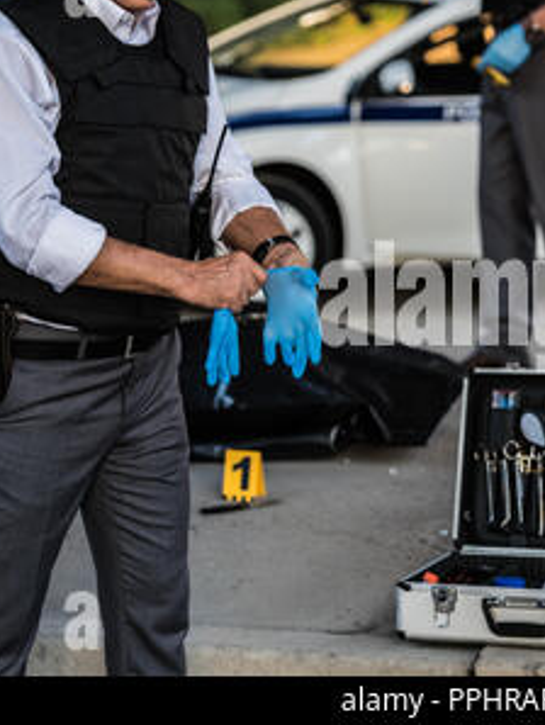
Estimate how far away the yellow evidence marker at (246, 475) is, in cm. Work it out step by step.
Edges: (245, 449), (245, 503)
True size across the line of sight ≈ 15.8 cm
Apparent size = 503 - 449 = 54 px
Focal length ≈ 2070 px
Distance from the camera = focal length × true size / apparent size = 2070 × 15.8 / 54 = 605.7 cm
